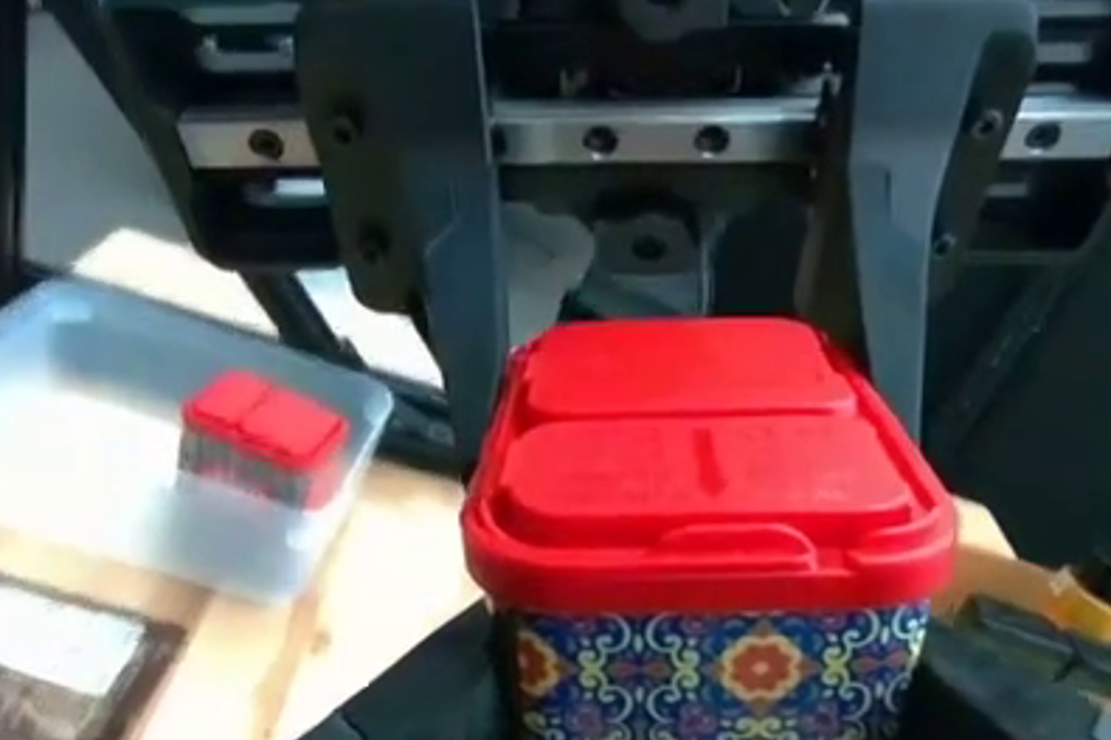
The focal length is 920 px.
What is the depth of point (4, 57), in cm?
43.0
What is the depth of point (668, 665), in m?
0.086
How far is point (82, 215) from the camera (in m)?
2.200
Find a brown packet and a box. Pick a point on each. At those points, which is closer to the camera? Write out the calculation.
Brown packet: pixel (9, 665), depth: about 35.3 cm
Box: pixel (710, 516), depth: about 8.3 cm
Comparison: 8.3 < 35.3
Closer to the camera: box
